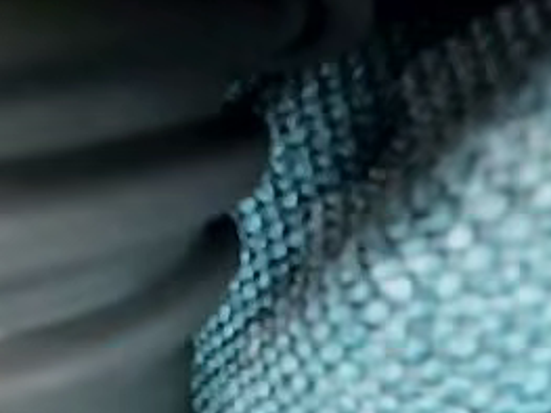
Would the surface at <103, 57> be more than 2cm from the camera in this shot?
yep
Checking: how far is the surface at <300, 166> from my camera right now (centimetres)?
about 5.8cm
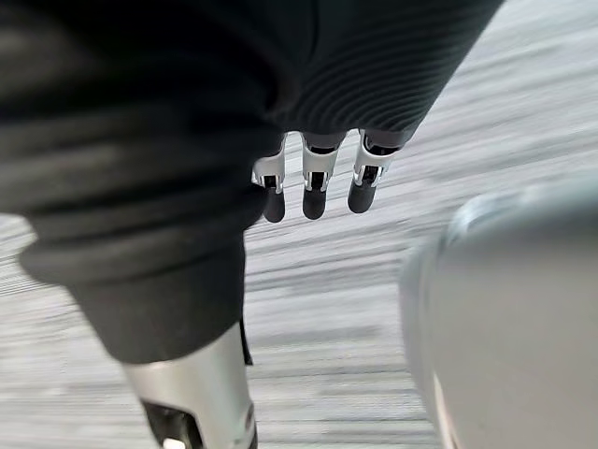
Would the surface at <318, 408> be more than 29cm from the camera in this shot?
yep
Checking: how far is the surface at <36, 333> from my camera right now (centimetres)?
about 78.0cm
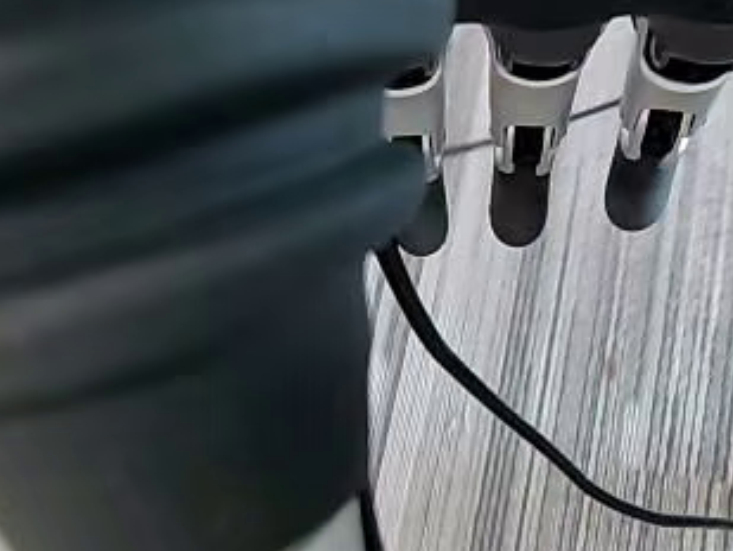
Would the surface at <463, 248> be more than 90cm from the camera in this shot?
nope
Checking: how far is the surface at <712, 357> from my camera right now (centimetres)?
about 51.8cm
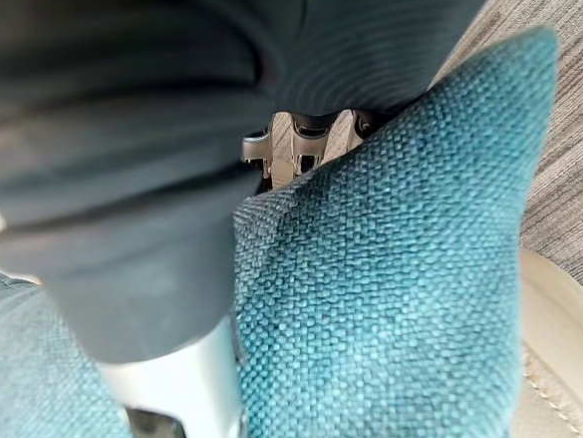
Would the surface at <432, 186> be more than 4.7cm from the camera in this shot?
yep
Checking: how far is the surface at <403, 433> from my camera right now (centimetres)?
about 6.5cm
